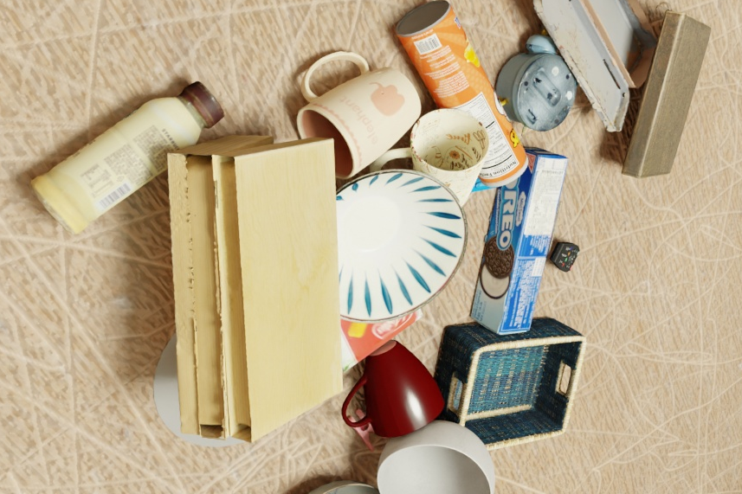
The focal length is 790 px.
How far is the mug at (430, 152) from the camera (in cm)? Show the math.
Endpoints: (376, 158), (471, 194)
Physical span ≈ 10.7 cm
Apparent span = √((471 - 376)² + (194 - 158)²) = 102 px
Depth = focal length × physical span / apparent span = 790 × 10.7 / 102 = 82.9 cm
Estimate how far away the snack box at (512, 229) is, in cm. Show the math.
Endpoints: (538, 148), (493, 332)
Physical span ≈ 23.1 cm
Apparent span = √((538 - 493)² + (332 - 148)²) = 189 px
Depth = focal length × physical span / apparent span = 790 × 23.1 / 189 = 96.6 cm
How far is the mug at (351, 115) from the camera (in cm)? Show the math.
Endpoints: (335, 172), (419, 94)
Physical span ≈ 11.3 cm
Apparent span = √((419 - 335)² + (172 - 94)²) = 115 px
Depth = focal length × physical span / apparent span = 790 × 11.3 / 115 = 77.6 cm
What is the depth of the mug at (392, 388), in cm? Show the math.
Endpoints: (347, 425), (427, 369)
Physical span ≈ 11.0 cm
Apparent span = √((427 - 347)² + (425 - 369)²) = 98 px
Depth = focal length × physical span / apparent span = 790 × 11.0 / 98 = 88.7 cm
